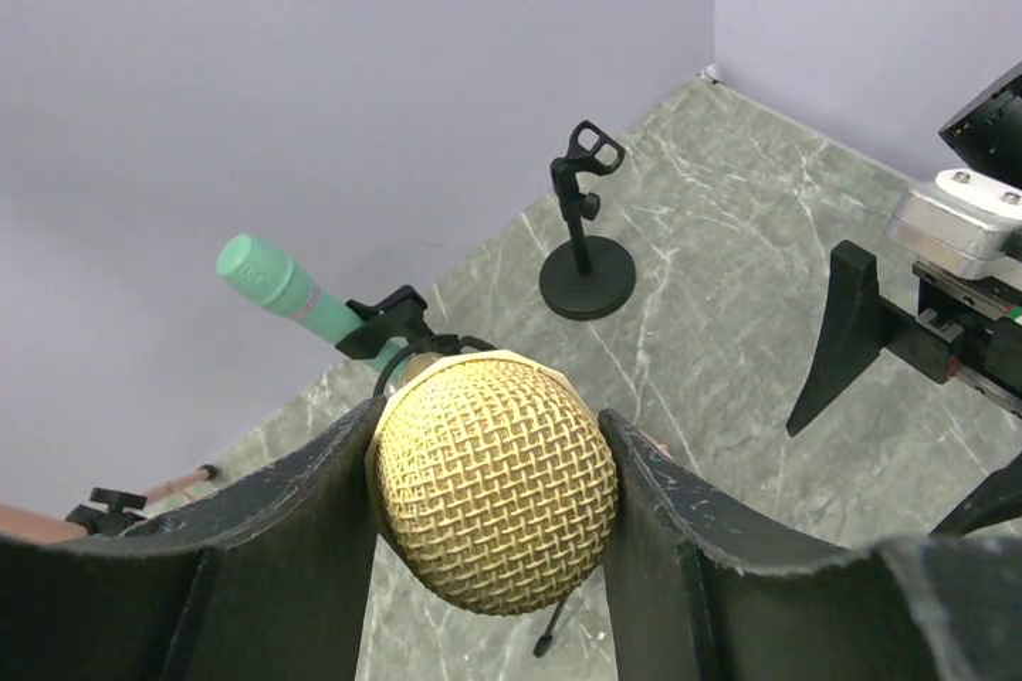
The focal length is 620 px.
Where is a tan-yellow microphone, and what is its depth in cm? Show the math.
Position in the image: (494, 474)
Endpoints: (486, 352), (502, 614)
Size in the image = √((502 - 486)² + (614 - 352)²) = 262 px
Real size ≈ 5.1 cm
Distance from the camera = focal length × real size / size in the image = 620 × 5.1 / 262 = 12.1 cm
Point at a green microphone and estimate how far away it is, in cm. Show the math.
Position in the image: (260, 273)
Endpoints: (224, 248), (350, 332)
Size in the image = √((350 - 224)² + (332 - 248)²) = 151 px
Real size ≈ 11.5 cm
Distance from the camera = focal length × real size / size in the image = 620 × 11.5 / 151 = 47.2 cm
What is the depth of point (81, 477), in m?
0.658
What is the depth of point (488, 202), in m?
0.778
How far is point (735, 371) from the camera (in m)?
0.639
